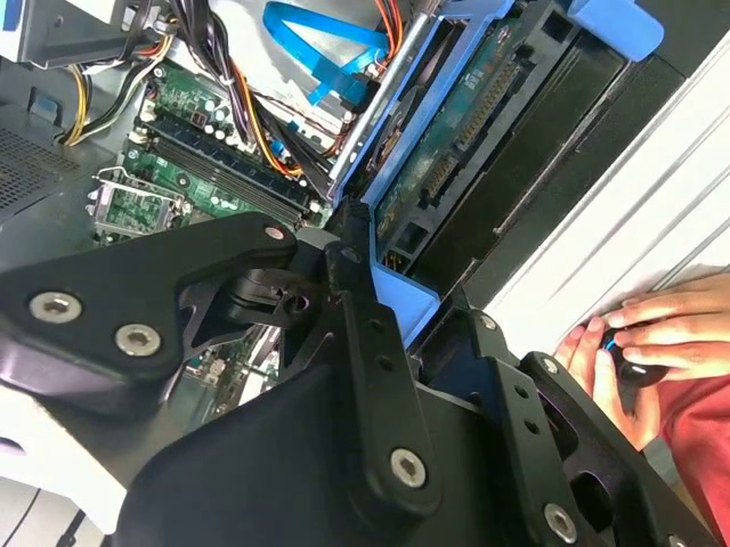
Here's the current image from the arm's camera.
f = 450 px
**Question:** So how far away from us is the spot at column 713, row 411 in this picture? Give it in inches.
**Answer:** The spot at column 713, row 411 sits about 23.8 in away.

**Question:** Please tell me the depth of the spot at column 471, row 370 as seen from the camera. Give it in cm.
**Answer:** I'd say 10.5 cm.

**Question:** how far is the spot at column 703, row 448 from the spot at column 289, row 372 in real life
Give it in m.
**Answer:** Best guess: 0.748 m.

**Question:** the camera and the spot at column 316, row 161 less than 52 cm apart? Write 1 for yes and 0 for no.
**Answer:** 1

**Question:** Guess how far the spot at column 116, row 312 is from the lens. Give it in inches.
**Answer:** The depth is 2.6 in.

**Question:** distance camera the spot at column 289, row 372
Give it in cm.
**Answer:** It's about 10.2 cm away.

